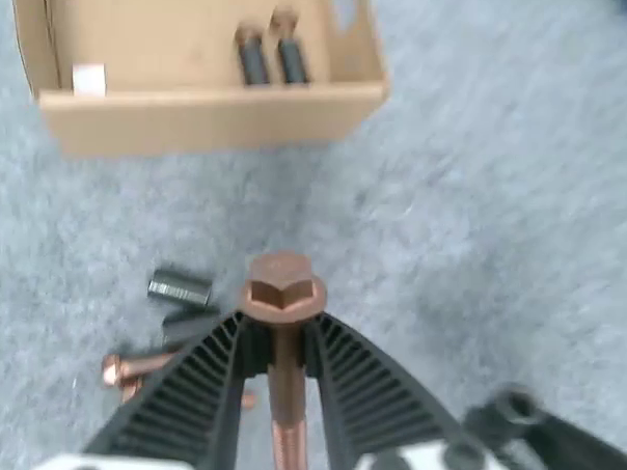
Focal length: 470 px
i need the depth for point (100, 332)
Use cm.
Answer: About 26.7 centimeters
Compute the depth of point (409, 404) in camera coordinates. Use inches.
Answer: About 3.2 inches
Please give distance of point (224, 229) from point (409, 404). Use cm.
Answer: About 23.4 centimeters
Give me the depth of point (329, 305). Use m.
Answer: About 0.312 meters
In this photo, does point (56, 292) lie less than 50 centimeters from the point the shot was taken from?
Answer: Yes
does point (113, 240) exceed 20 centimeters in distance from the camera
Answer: Yes
